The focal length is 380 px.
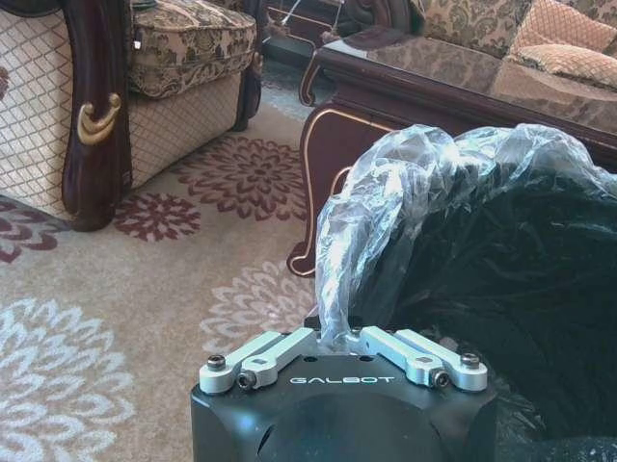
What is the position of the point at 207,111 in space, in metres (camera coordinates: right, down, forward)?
(-0.323, -0.394, 1.198)

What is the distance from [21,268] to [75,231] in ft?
0.47

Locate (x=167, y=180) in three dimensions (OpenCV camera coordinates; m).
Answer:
(-0.423, -0.164, 1.125)

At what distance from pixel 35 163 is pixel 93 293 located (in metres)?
0.28

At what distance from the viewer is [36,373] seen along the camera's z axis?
0.60 m

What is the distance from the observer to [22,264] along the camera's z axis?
76.3 centimetres

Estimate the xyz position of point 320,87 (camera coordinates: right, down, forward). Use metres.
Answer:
(0.056, -0.799, 2.037)

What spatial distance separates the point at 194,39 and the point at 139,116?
0.22 m

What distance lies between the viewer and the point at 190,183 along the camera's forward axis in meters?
1.14

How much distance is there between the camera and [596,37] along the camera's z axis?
1871 mm

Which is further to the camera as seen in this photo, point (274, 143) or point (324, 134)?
point (274, 143)

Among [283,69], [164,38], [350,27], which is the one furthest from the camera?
[283,69]

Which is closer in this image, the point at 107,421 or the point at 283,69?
the point at 107,421

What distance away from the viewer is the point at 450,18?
201.8 cm

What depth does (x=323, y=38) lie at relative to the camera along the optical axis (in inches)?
69.77

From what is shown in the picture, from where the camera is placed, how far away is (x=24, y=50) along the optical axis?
2.142ft

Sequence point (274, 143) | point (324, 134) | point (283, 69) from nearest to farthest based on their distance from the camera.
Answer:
1. point (324, 134)
2. point (274, 143)
3. point (283, 69)

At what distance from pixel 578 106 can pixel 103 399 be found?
981 millimetres

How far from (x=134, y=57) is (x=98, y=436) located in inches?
28.07

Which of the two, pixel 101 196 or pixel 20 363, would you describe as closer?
pixel 20 363

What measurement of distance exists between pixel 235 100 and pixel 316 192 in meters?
0.76

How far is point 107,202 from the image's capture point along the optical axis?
0.87 m

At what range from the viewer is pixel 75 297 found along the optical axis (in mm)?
729
